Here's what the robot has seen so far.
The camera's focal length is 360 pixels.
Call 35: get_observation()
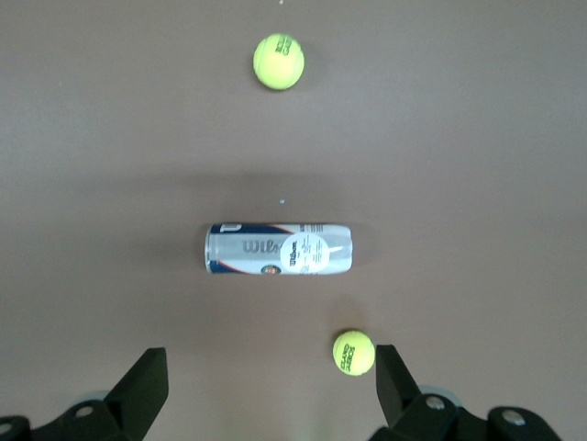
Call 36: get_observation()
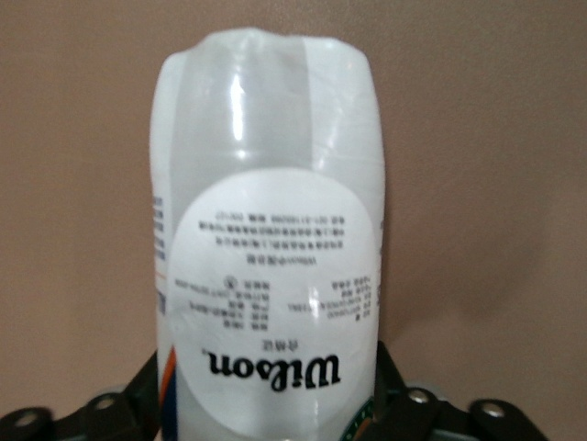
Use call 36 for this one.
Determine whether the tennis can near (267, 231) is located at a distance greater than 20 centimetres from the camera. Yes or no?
No.
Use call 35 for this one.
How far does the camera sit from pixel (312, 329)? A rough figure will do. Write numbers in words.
Sixty-one centimetres.
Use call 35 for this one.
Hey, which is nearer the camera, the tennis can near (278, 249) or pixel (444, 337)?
The tennis can near (278, 249).
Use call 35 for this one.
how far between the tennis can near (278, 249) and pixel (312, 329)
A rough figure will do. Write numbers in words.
Nineteen centimetres.
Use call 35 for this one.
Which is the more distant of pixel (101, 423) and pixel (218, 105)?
Pixel (218, 105).
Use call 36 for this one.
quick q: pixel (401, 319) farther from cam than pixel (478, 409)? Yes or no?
Yes.
